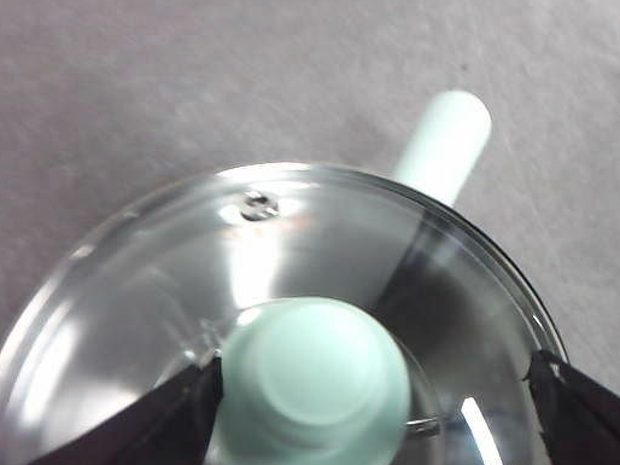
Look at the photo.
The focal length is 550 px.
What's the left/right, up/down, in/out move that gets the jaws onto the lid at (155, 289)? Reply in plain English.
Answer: Move 6.6 cm to the left, 0.0 cm up and 4.2 cm forward.
